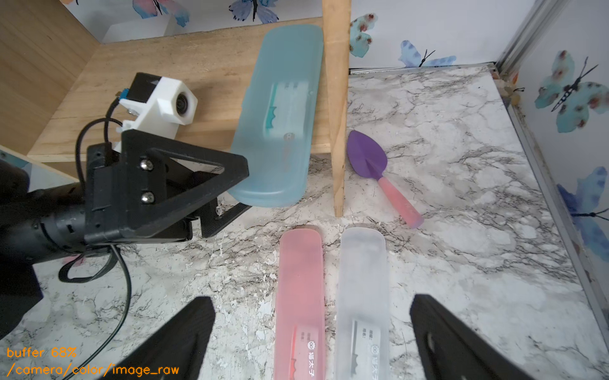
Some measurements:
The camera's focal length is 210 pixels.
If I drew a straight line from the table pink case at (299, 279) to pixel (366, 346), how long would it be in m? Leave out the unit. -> 0.128
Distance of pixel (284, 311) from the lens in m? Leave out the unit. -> 0.332
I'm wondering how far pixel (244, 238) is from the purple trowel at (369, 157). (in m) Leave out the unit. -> 0.290
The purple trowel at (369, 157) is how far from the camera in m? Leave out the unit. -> 0.434
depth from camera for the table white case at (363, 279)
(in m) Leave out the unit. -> 0.337
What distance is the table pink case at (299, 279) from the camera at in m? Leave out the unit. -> 0.343
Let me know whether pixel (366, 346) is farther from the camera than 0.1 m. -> Yes.
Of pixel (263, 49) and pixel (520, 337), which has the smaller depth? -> pixel (263, 49)
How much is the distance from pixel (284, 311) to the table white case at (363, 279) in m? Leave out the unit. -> 0.131
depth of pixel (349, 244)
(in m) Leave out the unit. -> 0.364
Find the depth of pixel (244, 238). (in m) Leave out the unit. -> 0.408
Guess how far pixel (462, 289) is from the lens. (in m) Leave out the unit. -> 0.328
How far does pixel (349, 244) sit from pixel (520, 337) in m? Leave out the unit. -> 0.257
